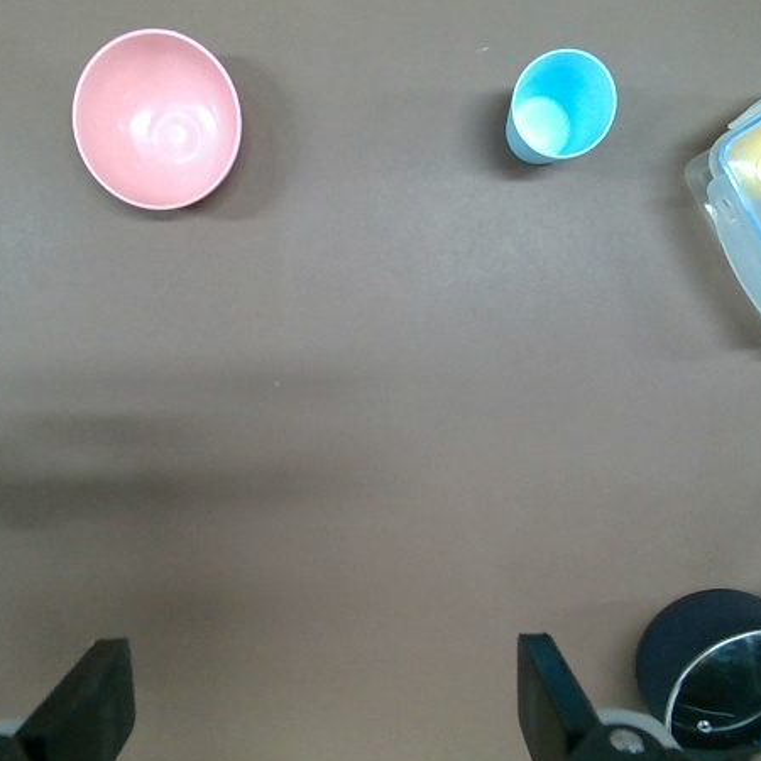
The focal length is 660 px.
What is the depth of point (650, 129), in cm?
55.5
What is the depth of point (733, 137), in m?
0.490
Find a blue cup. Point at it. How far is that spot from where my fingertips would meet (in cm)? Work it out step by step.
Where the fingertips would meet: pixel (328, 643), depth ≈ 16.4 cm
Blue cup: pixel (563, 102), depth ≈ 54.1 cm
Forward = object depth − fingertip depth = 54.1 − 16.4 = 37.7 cm
Right of the fingertips ≈ 17.1 cm
Down from the fingertips ≈ -31.2 cm
Straight-line distance = √(forward² + right² + down²) = √(37.7² + 17.1² + (-31.2)²) = 51.8 cm
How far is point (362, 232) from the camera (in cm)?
57.6
